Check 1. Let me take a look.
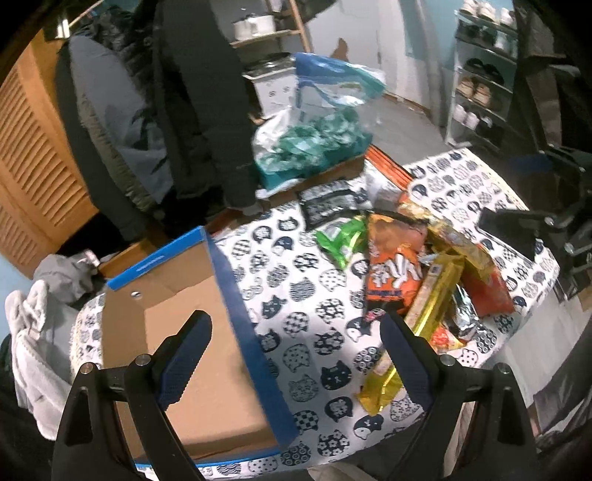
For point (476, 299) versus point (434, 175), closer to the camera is point (476, 299).
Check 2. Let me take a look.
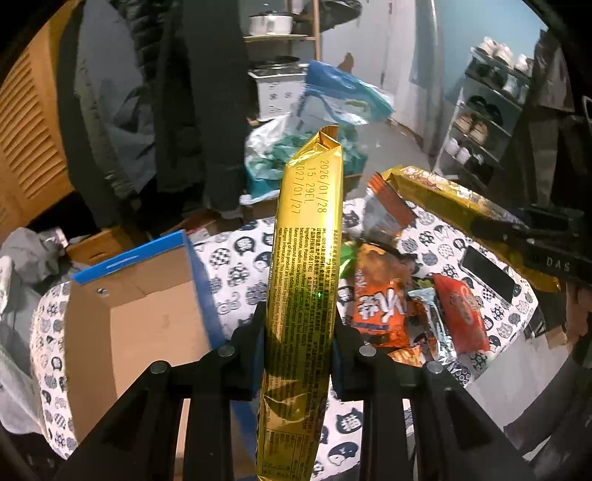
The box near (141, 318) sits 0.306 m from the camera.
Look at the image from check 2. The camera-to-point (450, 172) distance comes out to 1.088 m.
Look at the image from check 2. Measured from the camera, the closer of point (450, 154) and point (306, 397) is point (306, 397).
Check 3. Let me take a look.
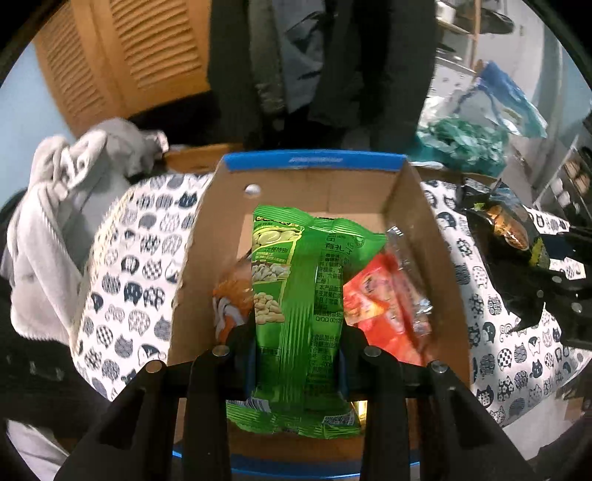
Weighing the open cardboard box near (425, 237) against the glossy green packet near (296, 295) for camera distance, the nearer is the glossy green packet.
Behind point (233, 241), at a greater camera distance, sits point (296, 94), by 0.158 m.
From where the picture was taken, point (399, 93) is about 0.336 m away.
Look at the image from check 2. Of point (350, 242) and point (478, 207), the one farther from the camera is point (350, 242).
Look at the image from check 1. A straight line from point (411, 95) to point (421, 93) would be 0.107 m long.
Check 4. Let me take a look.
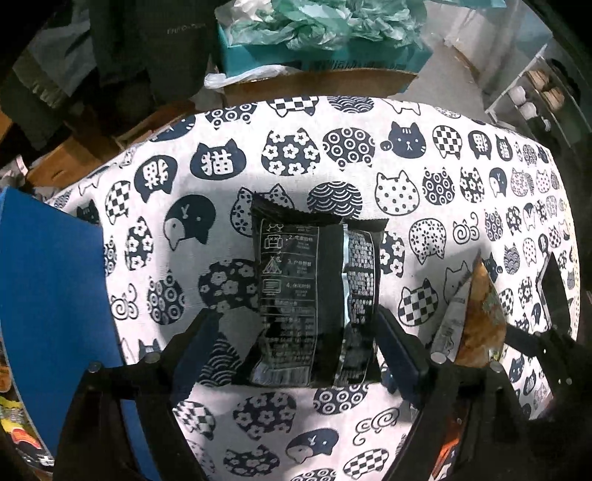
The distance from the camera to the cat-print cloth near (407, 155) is 0.160 m.
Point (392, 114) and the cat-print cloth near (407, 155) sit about 0.039 m from each other.
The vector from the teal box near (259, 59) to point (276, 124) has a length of 0.158 m.
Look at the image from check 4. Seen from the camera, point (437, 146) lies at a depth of 0.161 m.
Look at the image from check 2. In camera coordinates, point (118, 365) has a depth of 0.251 m.
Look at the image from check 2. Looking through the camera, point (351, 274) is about 0.346 m away.
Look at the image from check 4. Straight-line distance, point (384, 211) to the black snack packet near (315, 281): 0.086 m.
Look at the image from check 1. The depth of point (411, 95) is 1.326 m.
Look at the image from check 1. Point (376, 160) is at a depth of 0.282 m.
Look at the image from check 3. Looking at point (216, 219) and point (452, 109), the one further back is point (452, 109).
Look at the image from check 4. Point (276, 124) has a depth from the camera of 0.148 m.
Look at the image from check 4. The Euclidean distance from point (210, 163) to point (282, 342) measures 0.121 m.
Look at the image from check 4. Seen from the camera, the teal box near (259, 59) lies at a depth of 0.206 m.
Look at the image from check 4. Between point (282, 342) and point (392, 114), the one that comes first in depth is point (282, 342).
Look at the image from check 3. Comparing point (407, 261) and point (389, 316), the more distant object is point (407, 261).
